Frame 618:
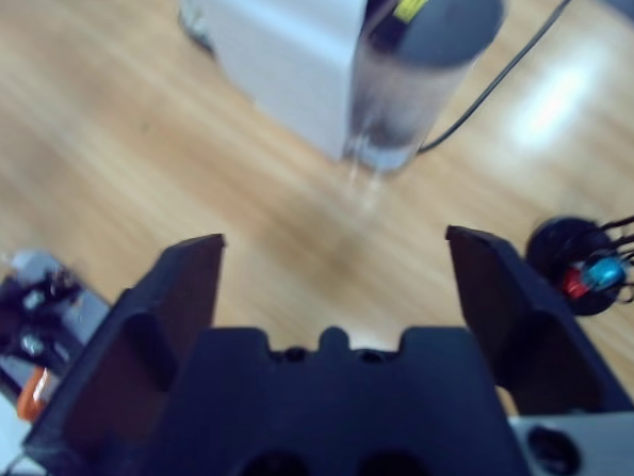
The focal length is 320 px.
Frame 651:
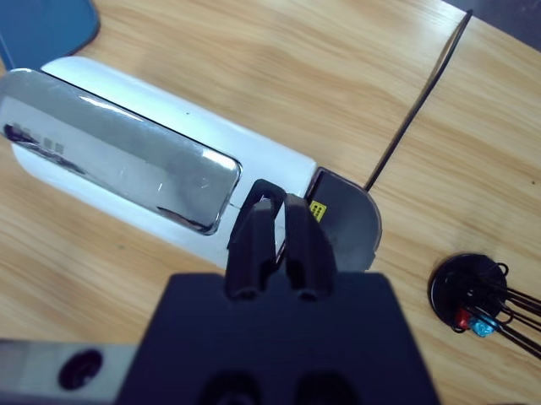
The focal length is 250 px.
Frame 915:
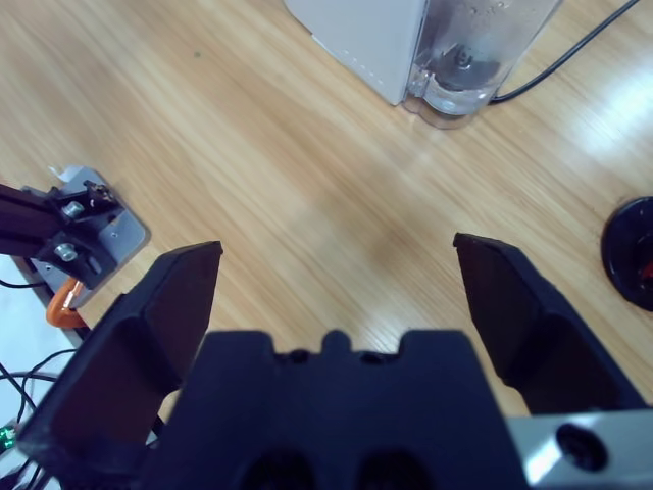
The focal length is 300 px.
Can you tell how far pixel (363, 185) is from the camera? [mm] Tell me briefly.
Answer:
About 306 millimeters from the camera.
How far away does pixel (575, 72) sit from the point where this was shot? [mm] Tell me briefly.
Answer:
Roughly 307 millimeters.
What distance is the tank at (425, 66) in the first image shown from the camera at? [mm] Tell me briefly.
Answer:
203 millimeters, roughly.
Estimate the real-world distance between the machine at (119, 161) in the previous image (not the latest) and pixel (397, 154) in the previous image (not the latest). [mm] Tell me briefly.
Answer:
roughly 341 millimeters
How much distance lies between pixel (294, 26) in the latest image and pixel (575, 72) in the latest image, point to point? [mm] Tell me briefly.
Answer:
Just about 304 millimeters.
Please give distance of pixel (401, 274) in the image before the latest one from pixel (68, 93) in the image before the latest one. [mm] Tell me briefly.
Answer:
It's about 412 millimeters.
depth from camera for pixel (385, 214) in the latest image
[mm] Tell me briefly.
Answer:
Maybe 300 millimeters.
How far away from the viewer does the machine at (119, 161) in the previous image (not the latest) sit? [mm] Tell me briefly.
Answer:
It's roughly 152 millimeters from the lens.
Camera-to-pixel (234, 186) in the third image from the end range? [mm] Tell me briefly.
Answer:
It's 367 millimeters away.
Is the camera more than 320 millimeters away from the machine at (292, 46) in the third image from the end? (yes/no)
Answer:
No
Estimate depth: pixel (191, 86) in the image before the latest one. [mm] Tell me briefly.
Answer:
It's about 367 millimeters away.
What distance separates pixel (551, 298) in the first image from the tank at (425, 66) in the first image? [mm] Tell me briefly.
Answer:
Around 180 millimeters.
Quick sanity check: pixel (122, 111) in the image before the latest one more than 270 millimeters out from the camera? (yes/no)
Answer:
No
